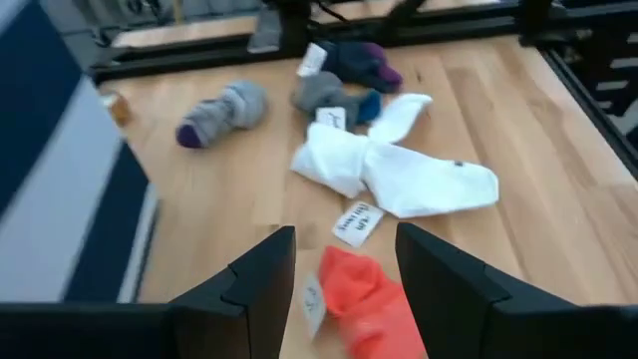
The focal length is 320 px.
distance between the surface at 161,231 and the coral-red sock @ 367,304	24.1 centimeters
range to the coral-red sock @ 367,304	24.7 centimeters
range the surface at 192,39 to the surface at 614,331	70.2 centimeters
the surface at 432,230 depth (from camera)	31.5 centimeters
camera depth of the surface at 614,331	3.7 centimeters
camera range gap the surface at 192,39 over the surface at 416,265	52.1 centimeters
extra camera distance the surface at 606,100 compared to the surface at 473,132	18.6 centimeters
